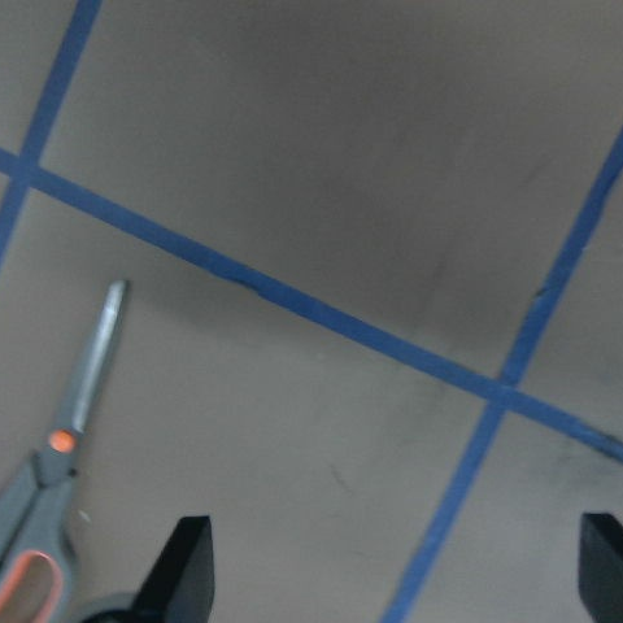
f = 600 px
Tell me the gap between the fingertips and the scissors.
about 21.9 centimeters
